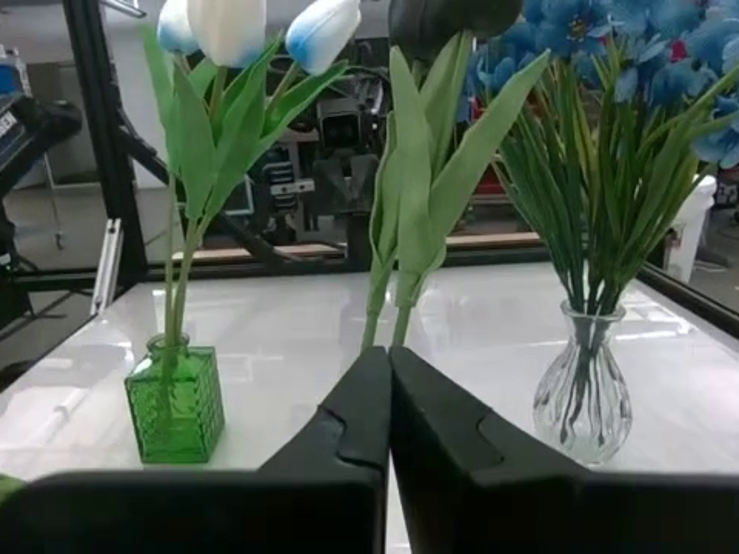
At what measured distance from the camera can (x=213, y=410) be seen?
0.369 metres

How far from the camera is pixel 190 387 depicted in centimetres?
33.7

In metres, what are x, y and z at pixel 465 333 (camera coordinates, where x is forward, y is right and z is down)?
(0.546, 0.103, 0.061)

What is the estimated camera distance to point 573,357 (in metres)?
0.328

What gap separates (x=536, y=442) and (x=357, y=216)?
694mm

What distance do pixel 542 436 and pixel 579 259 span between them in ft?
0.427

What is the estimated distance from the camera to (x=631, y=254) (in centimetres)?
28.9

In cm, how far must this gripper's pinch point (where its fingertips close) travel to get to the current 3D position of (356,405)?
3.5

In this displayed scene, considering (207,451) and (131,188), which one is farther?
(131,188)

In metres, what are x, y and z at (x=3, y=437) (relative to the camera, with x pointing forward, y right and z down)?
(0.385, -0.299, 0.131)

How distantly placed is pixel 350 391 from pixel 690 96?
0.811 ft

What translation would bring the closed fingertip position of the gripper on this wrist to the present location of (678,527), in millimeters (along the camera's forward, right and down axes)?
(-73, 18, -1)

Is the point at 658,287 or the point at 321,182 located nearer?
the point at 321,182

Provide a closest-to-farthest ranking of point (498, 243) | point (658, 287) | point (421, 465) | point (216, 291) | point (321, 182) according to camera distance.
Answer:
point (421, 465) → point (321, 182) → point (658, 287) → point (216, 291) → point (498, 243)

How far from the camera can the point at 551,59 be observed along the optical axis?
26.0cm

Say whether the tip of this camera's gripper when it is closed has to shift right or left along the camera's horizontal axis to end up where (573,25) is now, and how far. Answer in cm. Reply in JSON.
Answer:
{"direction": "right", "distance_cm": 9.3}

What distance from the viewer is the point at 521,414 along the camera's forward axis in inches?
15.87

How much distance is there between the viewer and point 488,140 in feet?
0.571

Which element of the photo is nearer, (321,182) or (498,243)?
(321,182)

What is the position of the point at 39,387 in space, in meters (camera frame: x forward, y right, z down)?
(0.459, -0.320, 0.106)

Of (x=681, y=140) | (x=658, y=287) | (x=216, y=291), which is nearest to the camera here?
(x=681, y=140)

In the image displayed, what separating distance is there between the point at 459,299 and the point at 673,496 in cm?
60.8

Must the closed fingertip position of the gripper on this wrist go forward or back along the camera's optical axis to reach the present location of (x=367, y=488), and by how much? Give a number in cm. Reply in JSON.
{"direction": "back", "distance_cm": 7.5}

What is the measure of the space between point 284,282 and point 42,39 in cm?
454.8

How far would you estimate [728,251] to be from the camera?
3393 mm

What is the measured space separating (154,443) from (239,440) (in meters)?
0.063

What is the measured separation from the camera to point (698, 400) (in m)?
0.412
